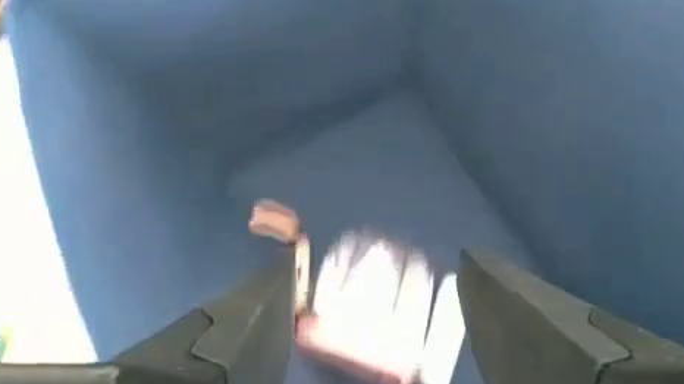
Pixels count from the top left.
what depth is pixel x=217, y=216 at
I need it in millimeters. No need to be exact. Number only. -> 359
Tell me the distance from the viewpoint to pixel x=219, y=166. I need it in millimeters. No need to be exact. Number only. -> 406
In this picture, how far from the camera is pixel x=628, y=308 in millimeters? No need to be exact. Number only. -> 324
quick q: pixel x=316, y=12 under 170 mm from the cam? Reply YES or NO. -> NO
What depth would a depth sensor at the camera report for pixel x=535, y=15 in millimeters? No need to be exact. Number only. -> 278
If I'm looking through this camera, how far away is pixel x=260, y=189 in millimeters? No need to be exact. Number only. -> 430
